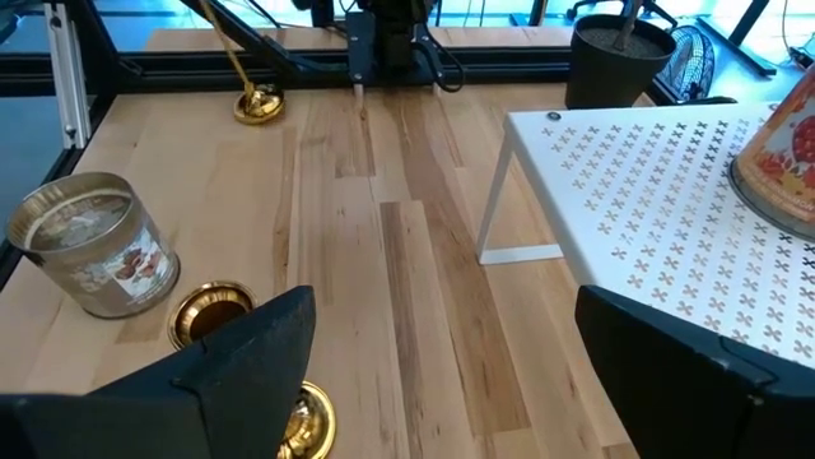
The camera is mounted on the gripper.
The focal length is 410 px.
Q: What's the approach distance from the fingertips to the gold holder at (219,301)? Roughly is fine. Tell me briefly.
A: About 5 cm.
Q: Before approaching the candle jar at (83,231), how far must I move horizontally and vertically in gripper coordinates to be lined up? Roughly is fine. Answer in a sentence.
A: Move the gripper 25 cm left and 5 cm down.
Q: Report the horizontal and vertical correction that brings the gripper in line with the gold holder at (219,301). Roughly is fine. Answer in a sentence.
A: Shift 9 cm left and 3 cm down.
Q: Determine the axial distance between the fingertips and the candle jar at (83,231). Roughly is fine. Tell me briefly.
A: Approximately 18 cm.
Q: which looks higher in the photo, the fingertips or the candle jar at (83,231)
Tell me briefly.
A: The candle jar at (83,231) is higher in the photo.
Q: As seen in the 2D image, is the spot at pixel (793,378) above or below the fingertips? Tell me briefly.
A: In the 2D image, the spot at pixel (793,378) is below the fingertips.
